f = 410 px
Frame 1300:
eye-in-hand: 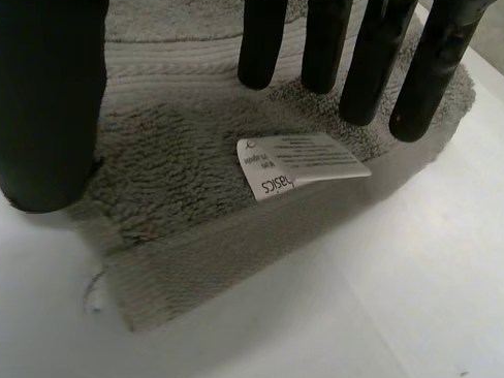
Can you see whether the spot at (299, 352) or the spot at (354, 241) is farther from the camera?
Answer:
The spot at (354, 241)
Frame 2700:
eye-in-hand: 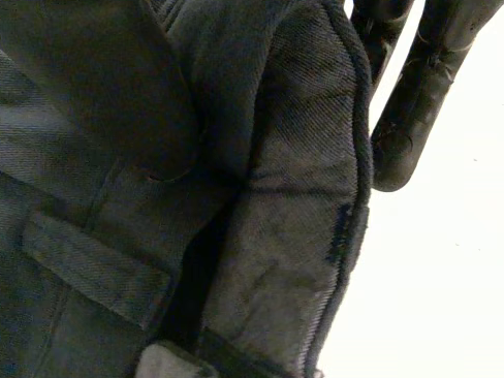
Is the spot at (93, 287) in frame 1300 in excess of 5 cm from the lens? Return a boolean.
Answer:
True
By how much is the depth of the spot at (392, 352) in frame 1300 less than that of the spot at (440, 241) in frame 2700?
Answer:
51.6 cm
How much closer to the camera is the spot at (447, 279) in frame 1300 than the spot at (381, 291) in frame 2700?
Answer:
50.0 cm
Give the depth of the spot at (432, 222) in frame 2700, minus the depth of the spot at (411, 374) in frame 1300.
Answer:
52.6 cm
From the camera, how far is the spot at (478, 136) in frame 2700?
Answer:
63.9 cm
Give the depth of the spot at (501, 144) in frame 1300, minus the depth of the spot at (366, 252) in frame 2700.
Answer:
-36.1 cm
